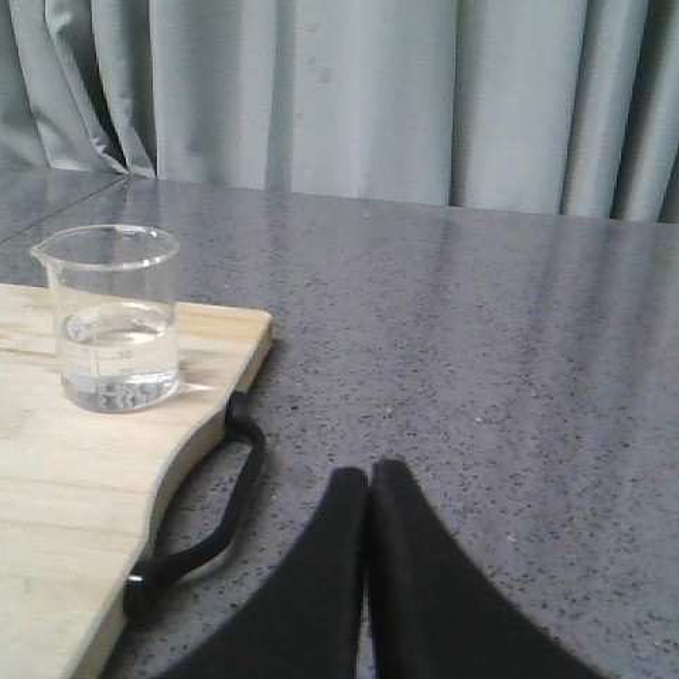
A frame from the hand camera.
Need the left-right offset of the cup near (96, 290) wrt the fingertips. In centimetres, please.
left 9.8
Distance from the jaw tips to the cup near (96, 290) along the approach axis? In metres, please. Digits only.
0.140
